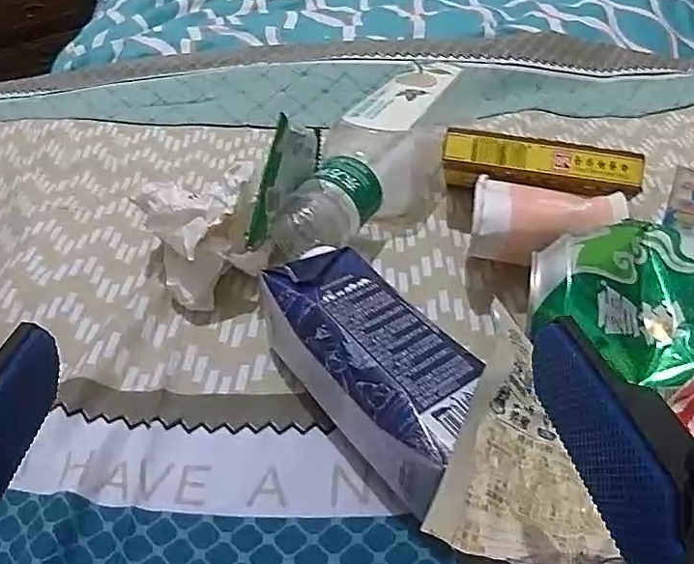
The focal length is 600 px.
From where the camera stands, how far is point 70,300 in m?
0.309

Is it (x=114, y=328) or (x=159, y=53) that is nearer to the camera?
(x=114, y=328)

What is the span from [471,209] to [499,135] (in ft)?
0.192

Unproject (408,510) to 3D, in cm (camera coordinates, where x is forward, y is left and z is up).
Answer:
(22.4, -2.5, -9.2)

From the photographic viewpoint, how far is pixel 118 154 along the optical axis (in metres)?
0.433

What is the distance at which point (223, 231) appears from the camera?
0.956 feet

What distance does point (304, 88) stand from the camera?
0.503 metres

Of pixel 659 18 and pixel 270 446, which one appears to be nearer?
pixel 270 446

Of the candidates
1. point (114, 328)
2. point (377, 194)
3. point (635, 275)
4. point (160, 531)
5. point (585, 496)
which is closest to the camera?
point (585, 496)

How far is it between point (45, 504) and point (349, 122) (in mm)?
266

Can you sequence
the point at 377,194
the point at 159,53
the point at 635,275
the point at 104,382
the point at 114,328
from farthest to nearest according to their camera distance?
the point at 159,53 → the point at 377,194 → the point at 114,328 → the point at 104,382 → the point at 635,275

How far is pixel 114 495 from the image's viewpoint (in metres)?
0.224

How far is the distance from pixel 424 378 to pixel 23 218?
1.006 feet

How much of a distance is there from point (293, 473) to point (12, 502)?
0.396 feet

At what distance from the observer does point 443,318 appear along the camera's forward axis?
30.5 centimetres

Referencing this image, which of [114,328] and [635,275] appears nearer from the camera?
[635,275]

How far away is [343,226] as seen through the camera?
0.313 m

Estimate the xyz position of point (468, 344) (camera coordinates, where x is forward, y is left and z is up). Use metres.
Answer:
(0.291, -0.060, -0.032)

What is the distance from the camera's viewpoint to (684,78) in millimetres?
518

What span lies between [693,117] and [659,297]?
12.93 inches

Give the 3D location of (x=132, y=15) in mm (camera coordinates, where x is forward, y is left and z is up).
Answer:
(731, 300, 366)

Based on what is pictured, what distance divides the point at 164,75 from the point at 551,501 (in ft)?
1.711

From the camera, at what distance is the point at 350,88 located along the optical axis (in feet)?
1.663
